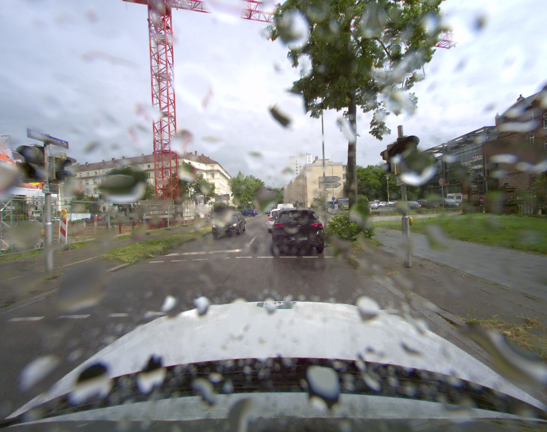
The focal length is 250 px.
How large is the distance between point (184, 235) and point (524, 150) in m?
61.7

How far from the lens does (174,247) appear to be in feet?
36.7

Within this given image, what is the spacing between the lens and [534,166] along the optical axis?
1721 inches

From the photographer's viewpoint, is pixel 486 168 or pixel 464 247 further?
pixel 486 168

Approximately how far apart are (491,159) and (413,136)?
6668 centimetres

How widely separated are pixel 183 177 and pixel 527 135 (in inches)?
2432

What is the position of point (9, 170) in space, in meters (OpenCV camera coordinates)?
(-11.06, -1.86, 10.17)

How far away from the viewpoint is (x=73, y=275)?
6206 millimetres

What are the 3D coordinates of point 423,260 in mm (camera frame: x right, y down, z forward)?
(3635, 1061, 6028)

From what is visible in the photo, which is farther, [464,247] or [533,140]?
[533,140]

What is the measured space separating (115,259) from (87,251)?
6.98ft

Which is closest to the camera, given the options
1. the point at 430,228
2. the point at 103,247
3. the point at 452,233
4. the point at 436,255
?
the point at 436,255

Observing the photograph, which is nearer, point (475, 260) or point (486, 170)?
point (475, 260)

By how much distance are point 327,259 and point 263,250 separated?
6.78 feet

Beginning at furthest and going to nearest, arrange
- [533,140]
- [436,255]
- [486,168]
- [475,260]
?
1. [486,168]
2. [533,140]
3. [436,255]
4. [475,260]

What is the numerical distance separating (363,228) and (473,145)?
218 ft

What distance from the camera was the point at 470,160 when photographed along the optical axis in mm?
58173

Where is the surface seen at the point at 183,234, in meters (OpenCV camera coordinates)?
(-5.53, 1.11, 14.96)

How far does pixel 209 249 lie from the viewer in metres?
9.92

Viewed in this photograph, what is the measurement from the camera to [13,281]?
5478mm

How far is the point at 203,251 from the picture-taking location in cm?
956

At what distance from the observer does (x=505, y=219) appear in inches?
504

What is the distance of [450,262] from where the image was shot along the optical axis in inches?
220
